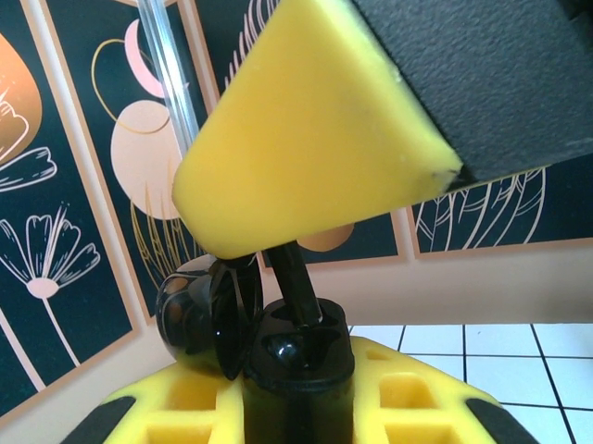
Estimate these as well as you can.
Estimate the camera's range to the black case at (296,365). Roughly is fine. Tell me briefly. 66 mm from the camera.
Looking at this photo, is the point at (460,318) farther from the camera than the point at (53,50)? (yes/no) yes
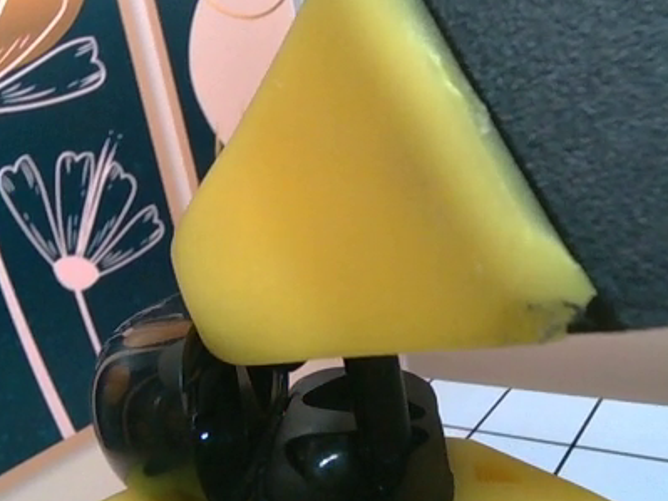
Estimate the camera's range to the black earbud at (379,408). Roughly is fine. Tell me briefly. 73 mm from the camera.
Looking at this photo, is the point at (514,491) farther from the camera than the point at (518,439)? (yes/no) no
